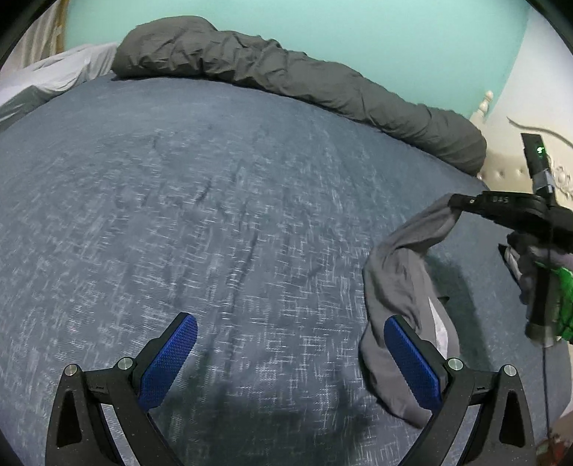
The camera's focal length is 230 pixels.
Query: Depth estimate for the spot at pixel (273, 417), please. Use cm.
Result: 12.1 centimetres.
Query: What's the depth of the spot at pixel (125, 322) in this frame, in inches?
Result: 5.2 inches.
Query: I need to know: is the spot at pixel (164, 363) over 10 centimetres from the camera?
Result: No.
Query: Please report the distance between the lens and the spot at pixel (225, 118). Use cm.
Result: 42.2 centimetres.
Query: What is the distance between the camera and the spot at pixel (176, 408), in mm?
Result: 105 millimetres.
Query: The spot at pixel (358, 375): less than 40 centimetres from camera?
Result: Yes.
